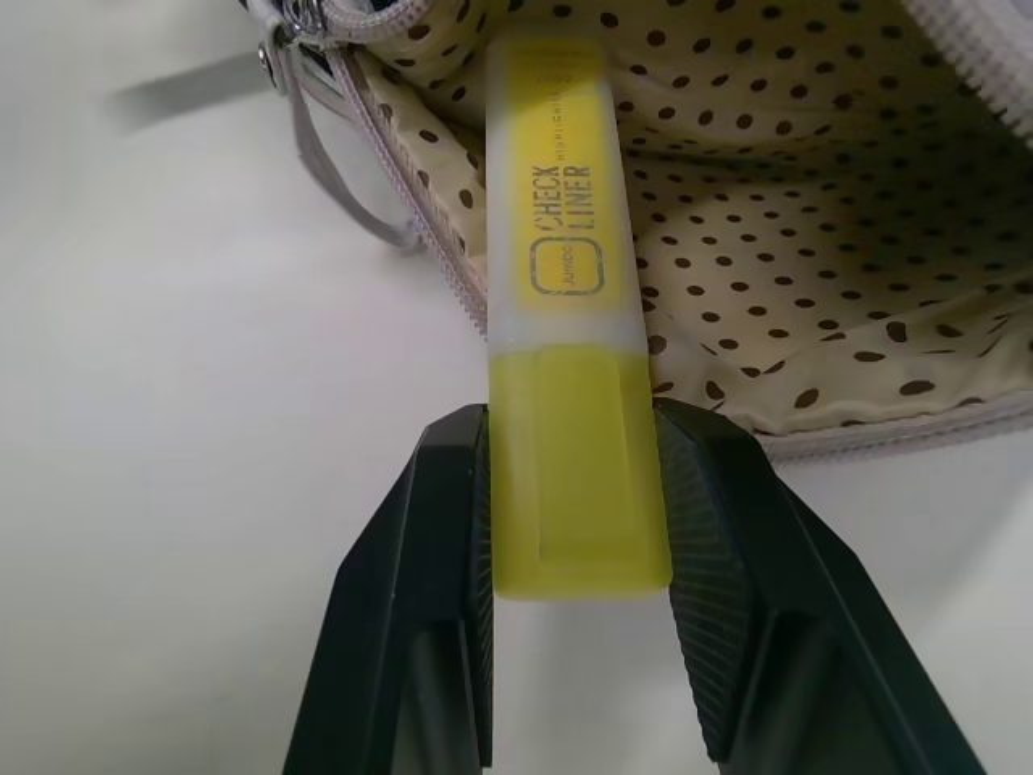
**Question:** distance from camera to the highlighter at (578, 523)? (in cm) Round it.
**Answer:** Maybe 9 centimeters.

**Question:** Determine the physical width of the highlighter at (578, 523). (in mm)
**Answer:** 24 millimeters or so.

